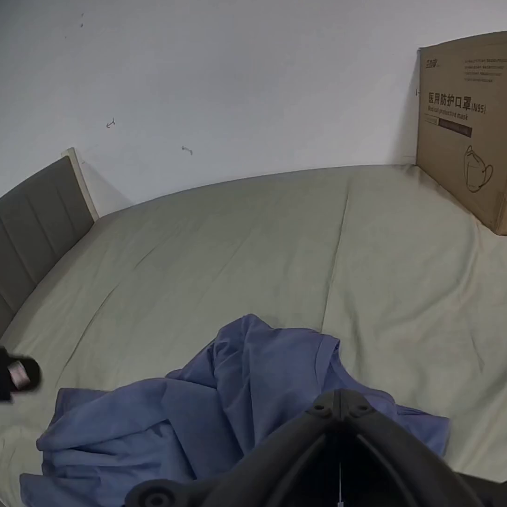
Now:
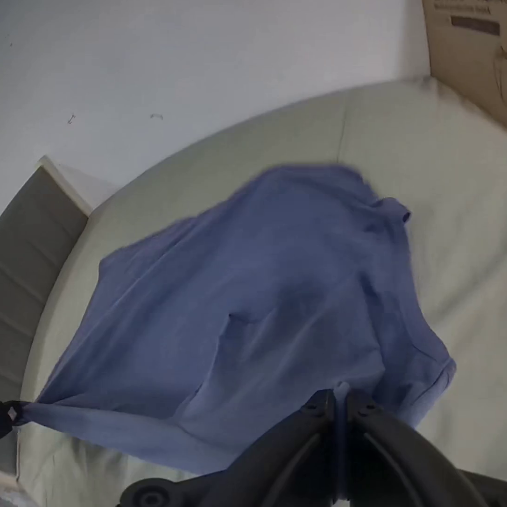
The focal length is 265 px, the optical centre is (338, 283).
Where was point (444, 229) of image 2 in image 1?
[416, 269]
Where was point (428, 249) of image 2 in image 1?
[405, 279]
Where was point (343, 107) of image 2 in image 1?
[344, 180]
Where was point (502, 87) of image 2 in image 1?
[468, 177]
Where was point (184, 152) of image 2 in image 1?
[201, 189]
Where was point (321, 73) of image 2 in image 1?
[329, 149]
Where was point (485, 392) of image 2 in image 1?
[445, 360]
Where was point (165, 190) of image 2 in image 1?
[185, 215]
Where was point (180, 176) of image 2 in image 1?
[200, 207]
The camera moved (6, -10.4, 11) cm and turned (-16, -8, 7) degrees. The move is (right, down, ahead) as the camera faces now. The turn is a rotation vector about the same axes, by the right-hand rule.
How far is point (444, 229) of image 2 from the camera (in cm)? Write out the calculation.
Same point in image 1: (416, 269)
Lens distortion: too large to triangulate
Depth ≈ 30.5 cm
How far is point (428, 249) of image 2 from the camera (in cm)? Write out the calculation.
Same point in image 1: (405, 279)
Lens distortion: small
Corrected for the turn = (405, 279) rotated by (16, 8, -7) degrees = (445, 189)
Parallax in y = 189 - 249 = -60 px
Pixels from centre = 189 - 283 = -94 px
Depth = (focal length * move down - pixels from centre * move ahead) / parallax = (265 * (-10.4) - (-94) * 11) / (-60) = (-2756 - (-1034)) / (-60) = -1722 / (-60) = 28.7 cm
